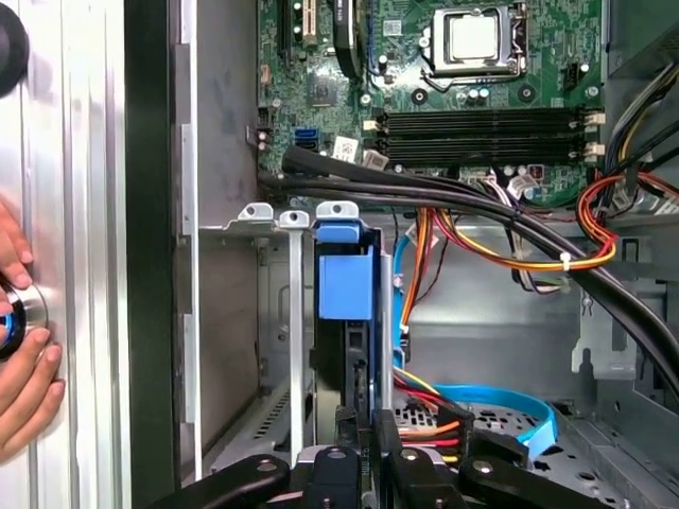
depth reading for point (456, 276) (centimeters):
33
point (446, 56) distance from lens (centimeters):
30
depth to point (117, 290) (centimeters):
36
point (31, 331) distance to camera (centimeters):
35
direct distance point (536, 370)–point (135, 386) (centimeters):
28
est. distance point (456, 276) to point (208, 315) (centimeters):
19
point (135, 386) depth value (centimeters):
17
